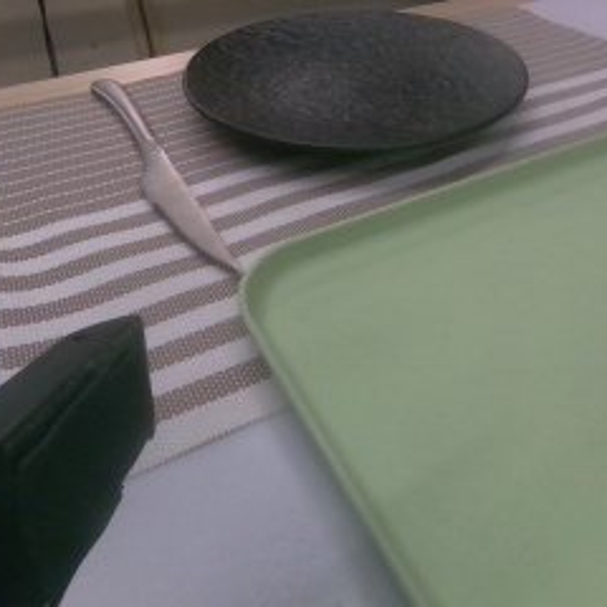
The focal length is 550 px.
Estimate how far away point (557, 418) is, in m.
0.182
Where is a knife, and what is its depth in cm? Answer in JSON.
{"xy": [165, 188], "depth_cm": 27.7}
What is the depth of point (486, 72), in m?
0.339
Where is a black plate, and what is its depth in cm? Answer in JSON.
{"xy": [362, 82], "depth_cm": 35.3}
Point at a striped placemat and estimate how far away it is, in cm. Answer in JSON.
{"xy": [89, 261], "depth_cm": 24.0}
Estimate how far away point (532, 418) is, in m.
0.182
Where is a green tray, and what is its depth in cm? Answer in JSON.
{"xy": [451, 317], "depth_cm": 21.4}
